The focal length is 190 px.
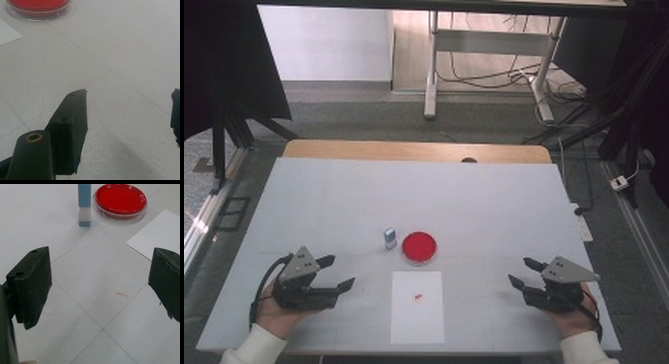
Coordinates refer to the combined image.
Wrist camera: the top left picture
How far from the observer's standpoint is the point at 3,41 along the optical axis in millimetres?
210

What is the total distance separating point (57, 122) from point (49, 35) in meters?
0.17

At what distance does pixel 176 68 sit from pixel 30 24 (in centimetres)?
17.5

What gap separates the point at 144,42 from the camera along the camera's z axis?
0.22 meters

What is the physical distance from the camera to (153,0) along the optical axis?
0.30 meters

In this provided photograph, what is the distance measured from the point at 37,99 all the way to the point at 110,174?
0.274 feet

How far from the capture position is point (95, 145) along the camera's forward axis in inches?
5.32

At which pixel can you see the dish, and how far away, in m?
(38,2), 0.246 m

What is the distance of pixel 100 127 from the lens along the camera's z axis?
5.70 inches

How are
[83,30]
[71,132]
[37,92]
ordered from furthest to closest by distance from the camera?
[83,30] > [37,92] > [71,132]

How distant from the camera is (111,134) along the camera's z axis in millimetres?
141

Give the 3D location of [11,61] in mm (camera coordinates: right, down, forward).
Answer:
(-74, -27, 190)

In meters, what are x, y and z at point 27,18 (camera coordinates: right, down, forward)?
(-0.075, -0.087, 0.241)

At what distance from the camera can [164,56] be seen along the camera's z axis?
20.5 cm

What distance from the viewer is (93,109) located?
156 mm

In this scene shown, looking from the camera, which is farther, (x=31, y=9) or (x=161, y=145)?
(x=31, y=9)

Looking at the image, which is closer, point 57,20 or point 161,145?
point 161,145
